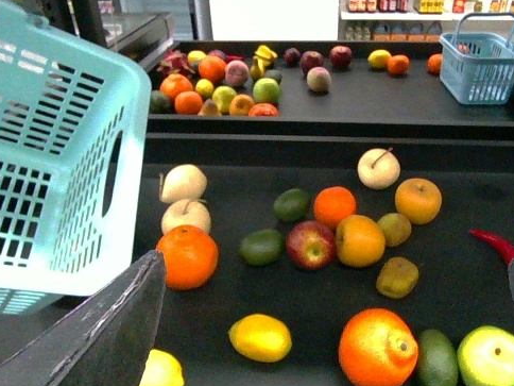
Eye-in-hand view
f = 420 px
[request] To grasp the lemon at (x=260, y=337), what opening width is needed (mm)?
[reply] Roughly 84mm.
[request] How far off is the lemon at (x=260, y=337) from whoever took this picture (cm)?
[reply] Roughly 55.9cm.
